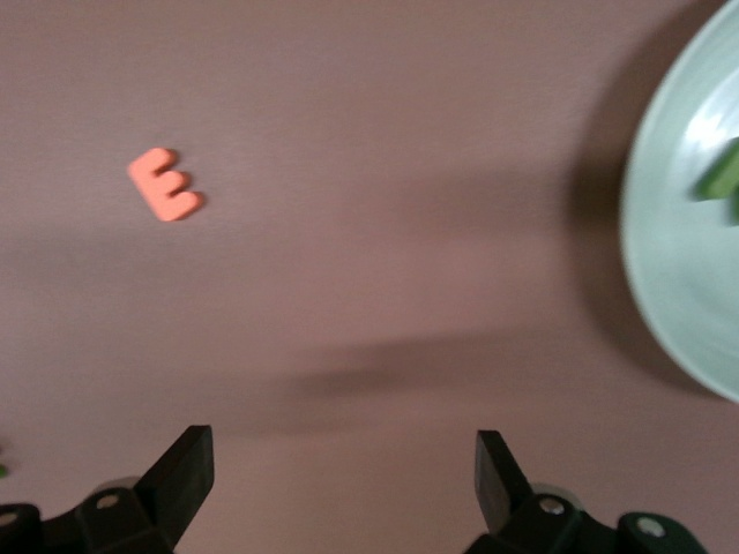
Prompt: Would at least one of these be false in the camera view: 'the orange letter is right of the gripper', 'the gripper is left of the orange letter'?
Response: yes

Prompt: To look directly at the orange letter, should a person sharing the camera's viewpoint turn right or left?
Response: left

Prompt: Which direction of camera yaw, left or right, would bring the green plate near (678,239) closer to the middle of the image?
Response: right

